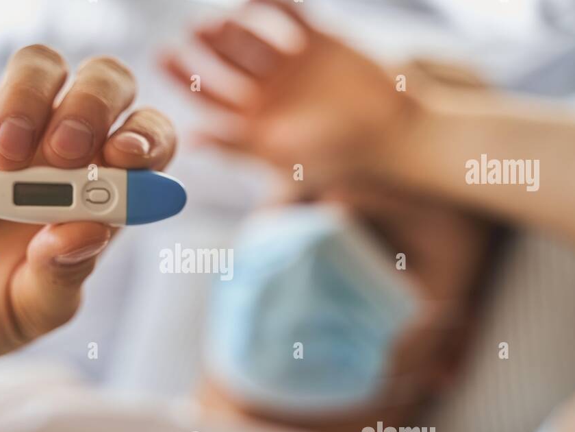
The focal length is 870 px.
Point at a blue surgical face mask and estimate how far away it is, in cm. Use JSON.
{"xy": [306, 313], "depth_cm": 52.9}
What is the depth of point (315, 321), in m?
0.531
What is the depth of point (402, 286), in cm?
55.5
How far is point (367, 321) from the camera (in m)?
0.543
